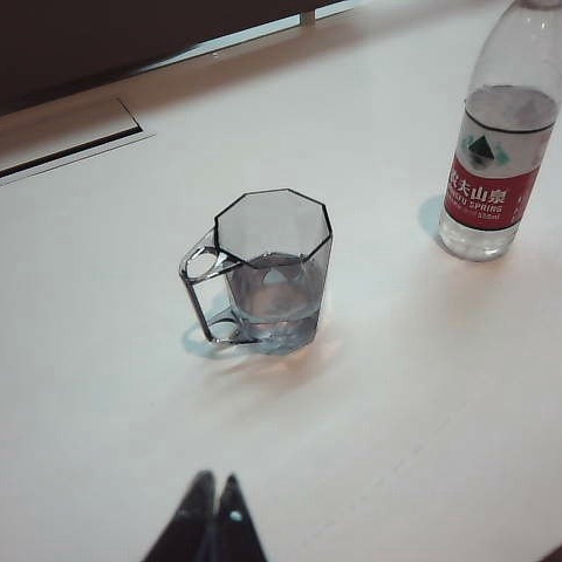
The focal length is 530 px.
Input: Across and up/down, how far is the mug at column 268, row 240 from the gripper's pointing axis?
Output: Move 0.5 cm right and 8.8 cm down.
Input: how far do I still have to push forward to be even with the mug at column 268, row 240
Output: That'd be 30.4 cm.
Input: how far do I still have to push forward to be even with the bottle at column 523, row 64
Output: That'd be 30.6 cm.
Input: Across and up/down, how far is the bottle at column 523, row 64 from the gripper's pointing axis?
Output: Go 17.0 cm right and 3.5 cm up.
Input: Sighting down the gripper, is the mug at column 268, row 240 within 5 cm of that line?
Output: nope
